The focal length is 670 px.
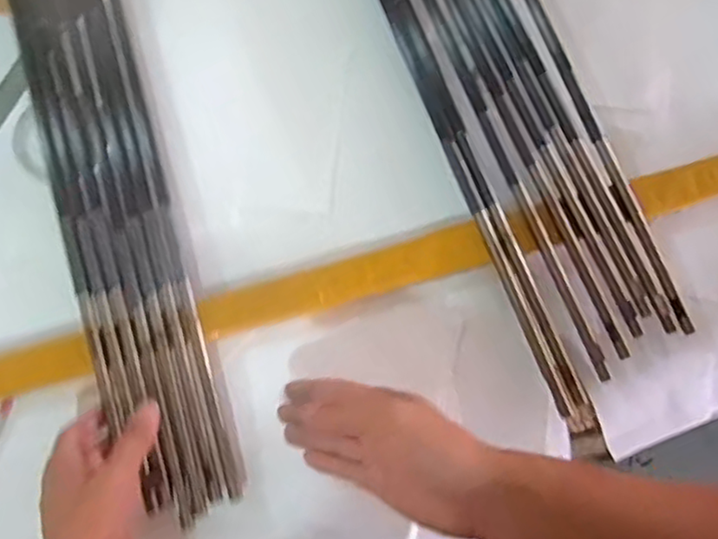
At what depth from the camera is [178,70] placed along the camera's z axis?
0.624 meters

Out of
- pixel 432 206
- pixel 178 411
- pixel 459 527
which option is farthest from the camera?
pixel 432 206

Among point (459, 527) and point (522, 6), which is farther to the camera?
point (522, 6)

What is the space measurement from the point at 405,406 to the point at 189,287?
22.6cm

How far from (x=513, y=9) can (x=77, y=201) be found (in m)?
0.435

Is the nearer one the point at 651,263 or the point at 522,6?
the point at 651,263

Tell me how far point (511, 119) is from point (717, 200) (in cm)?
18.9

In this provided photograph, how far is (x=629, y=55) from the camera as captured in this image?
25.67 inches

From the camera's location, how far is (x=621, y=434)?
0.561 meters

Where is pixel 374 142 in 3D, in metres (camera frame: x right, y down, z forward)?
(0.012, -0.115, 0.611)

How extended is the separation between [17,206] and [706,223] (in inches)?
23.90

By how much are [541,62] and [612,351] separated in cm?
26.5

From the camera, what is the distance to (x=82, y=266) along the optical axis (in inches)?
21.76

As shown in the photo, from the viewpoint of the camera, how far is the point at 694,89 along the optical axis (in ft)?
2.096

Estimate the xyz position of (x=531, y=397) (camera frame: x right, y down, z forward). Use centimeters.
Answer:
(13.6, 10.3, 54.9)

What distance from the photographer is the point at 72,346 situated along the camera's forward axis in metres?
0.575

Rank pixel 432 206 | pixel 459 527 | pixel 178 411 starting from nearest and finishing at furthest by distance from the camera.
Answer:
pixel 459 527 < pixel 178 411 < pixel 432 206

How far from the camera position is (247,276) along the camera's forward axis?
579mm

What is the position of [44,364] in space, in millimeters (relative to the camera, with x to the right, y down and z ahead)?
(-272, 82, 565)

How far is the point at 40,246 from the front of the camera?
0.591 m

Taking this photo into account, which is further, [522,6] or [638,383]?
[522,6]

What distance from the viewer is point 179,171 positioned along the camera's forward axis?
1.953 feet

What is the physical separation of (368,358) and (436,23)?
31.9 cm
